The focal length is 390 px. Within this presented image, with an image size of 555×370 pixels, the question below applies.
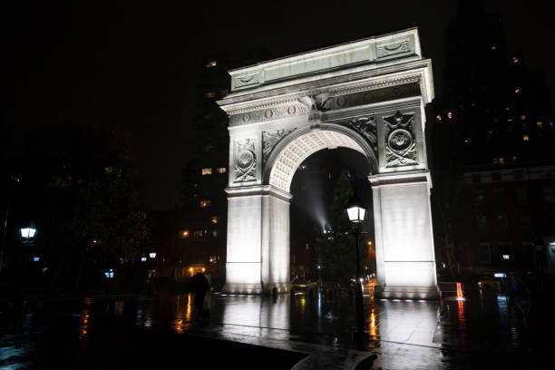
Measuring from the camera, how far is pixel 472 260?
1737 inches

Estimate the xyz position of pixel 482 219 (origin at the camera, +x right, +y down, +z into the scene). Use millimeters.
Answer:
(23130, 3830, 43500)

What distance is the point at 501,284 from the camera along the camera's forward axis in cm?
2486

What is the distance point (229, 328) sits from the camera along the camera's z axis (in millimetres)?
9461

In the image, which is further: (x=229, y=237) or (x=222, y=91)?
(x=222, y=91)

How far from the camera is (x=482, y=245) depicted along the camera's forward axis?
43219 mm

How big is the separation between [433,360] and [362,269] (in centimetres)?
2480

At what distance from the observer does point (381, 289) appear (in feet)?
62.5

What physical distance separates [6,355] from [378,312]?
10.5m

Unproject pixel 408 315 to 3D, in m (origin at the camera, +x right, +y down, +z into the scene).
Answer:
(4.19, 4.16, 12.36)

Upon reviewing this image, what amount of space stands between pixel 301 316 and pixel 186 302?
759 cm

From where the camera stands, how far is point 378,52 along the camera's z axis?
22.6m

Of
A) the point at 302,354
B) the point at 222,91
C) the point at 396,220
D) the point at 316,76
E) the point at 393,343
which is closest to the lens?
the point at 302,354

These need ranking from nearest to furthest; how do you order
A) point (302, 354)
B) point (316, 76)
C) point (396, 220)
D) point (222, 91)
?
1. point (302, 354)
2. point (396, 220)
3. point (316, 76)
4. point (222, 91)

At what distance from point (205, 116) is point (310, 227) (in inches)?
1136

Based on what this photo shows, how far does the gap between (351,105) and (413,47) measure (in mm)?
4700

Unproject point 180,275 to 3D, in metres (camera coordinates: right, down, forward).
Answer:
(-15.42, 14.40, 61.66)

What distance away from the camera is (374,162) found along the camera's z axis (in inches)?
834

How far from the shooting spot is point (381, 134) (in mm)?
21266

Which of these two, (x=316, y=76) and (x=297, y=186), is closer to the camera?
(x=316, y=76)

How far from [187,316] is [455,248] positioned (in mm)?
55016

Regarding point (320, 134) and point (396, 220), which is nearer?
point (396, 220)

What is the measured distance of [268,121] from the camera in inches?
956
